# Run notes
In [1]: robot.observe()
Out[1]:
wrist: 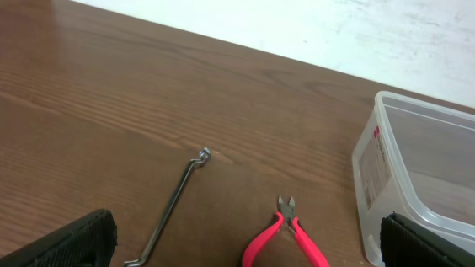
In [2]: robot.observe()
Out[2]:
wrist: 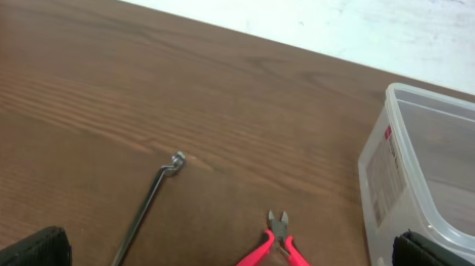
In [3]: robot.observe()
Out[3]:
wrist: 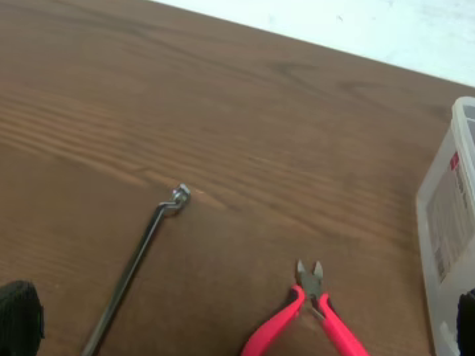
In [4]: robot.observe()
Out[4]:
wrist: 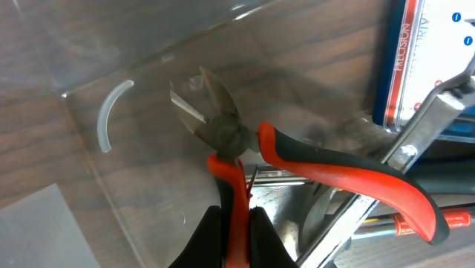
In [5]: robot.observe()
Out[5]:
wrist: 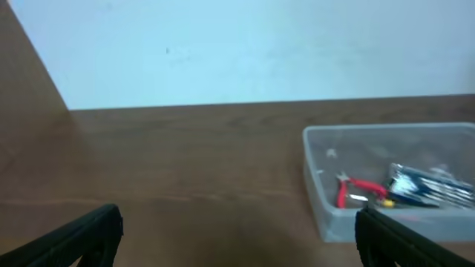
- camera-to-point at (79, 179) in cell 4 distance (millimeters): 127
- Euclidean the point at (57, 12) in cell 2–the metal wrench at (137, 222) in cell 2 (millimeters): 413
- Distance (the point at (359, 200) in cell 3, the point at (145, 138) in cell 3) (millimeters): 192
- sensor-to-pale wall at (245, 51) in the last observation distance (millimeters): 623
